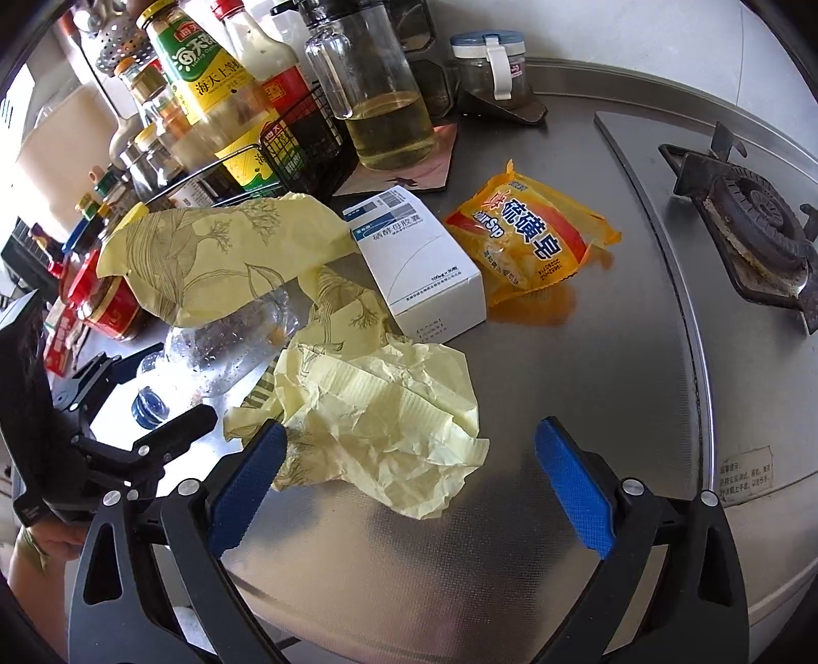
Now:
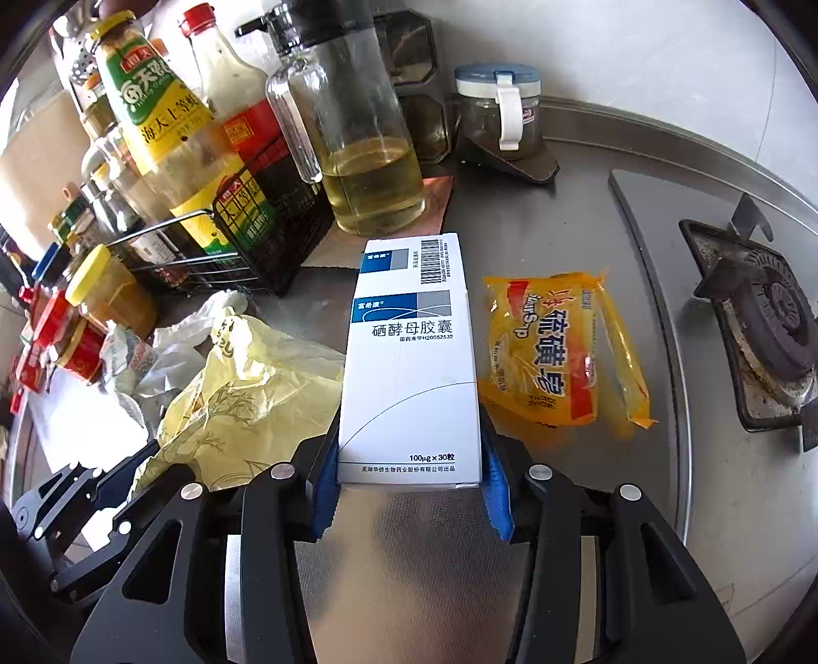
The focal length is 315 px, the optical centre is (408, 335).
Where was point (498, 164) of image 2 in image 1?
[494, 111]
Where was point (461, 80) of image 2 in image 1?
[457, 46]
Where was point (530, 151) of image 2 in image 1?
[522, 102]
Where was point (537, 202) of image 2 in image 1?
[530, 139]
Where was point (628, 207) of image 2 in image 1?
[611, 138]
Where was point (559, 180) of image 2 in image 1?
[549, 122]
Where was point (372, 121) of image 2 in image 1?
[386, 78]
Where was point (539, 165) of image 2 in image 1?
[530, 111]
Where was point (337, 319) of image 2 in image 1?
hidden
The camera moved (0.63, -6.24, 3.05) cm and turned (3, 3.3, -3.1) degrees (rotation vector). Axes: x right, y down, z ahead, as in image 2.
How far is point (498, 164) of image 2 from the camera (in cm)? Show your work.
Match in image 1: (494, 111)
Lens distortion: too large to triangulate
Depth ≈ 25.5 cm
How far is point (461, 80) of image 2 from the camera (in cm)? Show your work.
Match in image 1: (457, 46)
Lens distortion: too large to triangulate
Depth ≈ 21.7 cm
